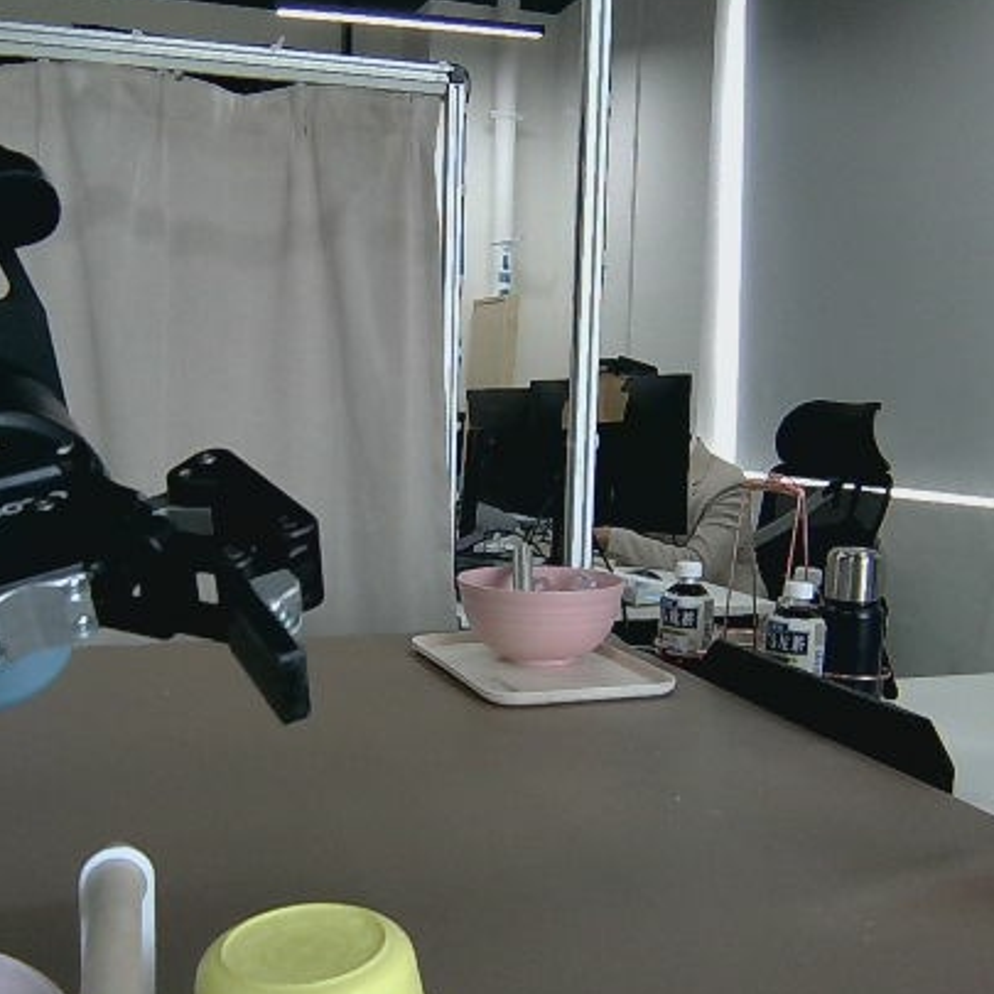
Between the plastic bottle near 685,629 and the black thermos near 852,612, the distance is 19.7cm.
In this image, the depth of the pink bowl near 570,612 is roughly 125.6cm.
